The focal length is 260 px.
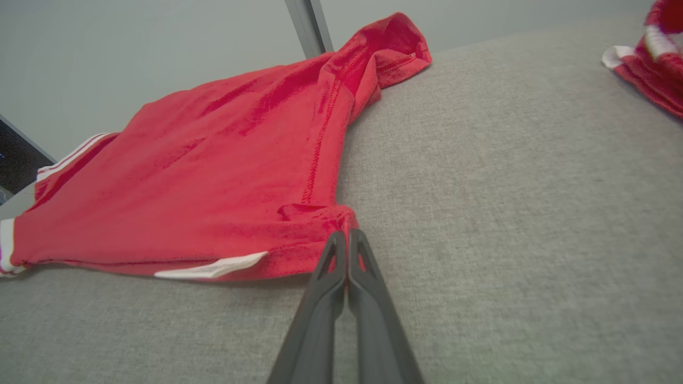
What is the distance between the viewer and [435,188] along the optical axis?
13.6 centimetres

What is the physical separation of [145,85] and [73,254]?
0.700 metres

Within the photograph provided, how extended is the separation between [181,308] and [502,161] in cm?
18.3

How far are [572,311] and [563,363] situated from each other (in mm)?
18

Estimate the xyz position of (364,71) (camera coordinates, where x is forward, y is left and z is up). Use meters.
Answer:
(0.218, -0.021, 0.118)

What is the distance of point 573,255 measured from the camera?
9.7cm

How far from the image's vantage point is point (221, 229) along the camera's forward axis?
153 mm

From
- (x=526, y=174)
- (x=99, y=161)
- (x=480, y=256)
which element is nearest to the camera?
(x=480, y=256)

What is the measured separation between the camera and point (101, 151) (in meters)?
0.265

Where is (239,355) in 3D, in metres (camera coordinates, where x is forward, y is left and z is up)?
(0.109, 0.042, -0.060)

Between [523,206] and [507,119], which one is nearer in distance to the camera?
[523,206]

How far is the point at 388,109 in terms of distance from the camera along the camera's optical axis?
0.208m

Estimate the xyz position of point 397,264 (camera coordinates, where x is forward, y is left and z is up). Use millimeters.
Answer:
(114, -25, -23)

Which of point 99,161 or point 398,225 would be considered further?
point 99,161

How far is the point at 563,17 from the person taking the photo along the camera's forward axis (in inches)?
18.98

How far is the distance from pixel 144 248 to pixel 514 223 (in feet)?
0.670

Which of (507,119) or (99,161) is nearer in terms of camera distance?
(507,119)

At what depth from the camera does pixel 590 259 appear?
94mm

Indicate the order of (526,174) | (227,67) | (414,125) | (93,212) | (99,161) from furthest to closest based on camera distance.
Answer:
(227,67)
(99,161)
(93,212)
(414,125)
(526,174)

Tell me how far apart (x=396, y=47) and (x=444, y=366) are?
0.262 meters

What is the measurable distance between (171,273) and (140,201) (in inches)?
3.86

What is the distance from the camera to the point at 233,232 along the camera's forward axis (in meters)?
0.149

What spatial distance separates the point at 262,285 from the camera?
126 millimetres
